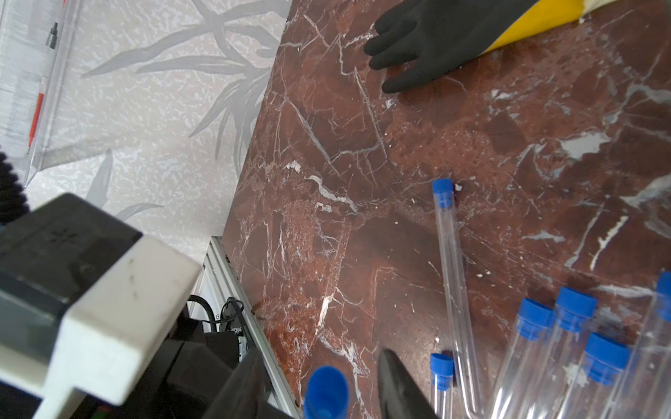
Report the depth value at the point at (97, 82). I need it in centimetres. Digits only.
48.2
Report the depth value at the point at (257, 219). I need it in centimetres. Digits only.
51.8
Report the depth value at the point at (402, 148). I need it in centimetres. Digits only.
28.8
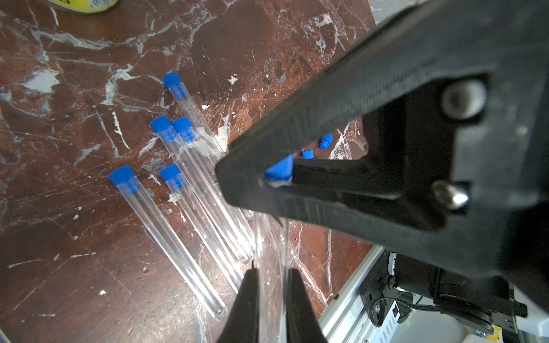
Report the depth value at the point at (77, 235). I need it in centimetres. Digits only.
14.6
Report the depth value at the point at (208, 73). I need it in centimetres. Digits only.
21.6
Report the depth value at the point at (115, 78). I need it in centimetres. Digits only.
17.0
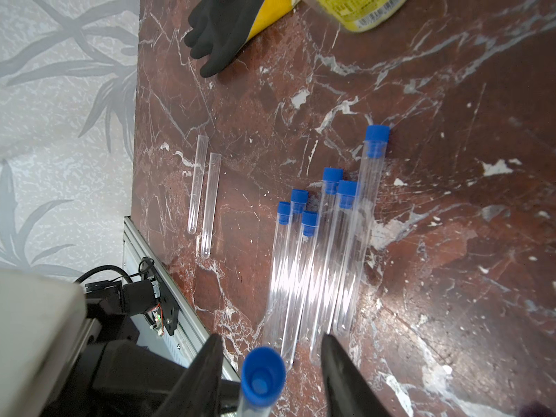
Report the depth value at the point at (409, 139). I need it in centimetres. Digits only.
16.5
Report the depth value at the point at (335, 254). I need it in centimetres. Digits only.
20.4
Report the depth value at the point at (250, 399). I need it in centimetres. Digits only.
8.2
